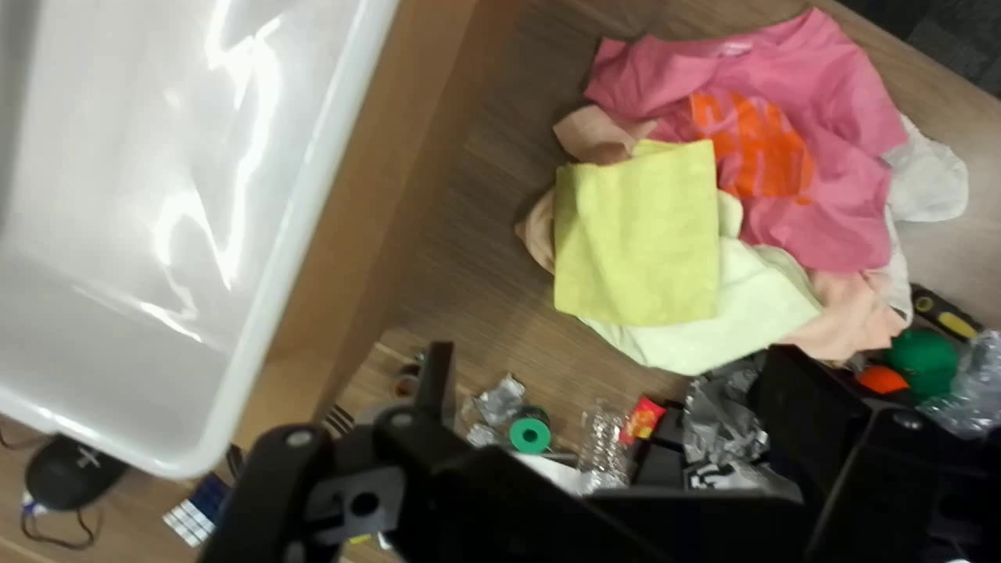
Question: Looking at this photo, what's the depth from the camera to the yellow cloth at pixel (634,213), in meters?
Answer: 0.543 meters.

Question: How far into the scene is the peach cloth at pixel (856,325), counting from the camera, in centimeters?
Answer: 56.1 centimeters.

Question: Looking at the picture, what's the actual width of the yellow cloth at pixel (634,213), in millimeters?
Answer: 161 millimeters.

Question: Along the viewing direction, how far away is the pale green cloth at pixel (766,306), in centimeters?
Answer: 55.2 centimeters.

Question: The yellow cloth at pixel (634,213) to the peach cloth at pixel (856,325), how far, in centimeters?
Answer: 24.6 centimeters.

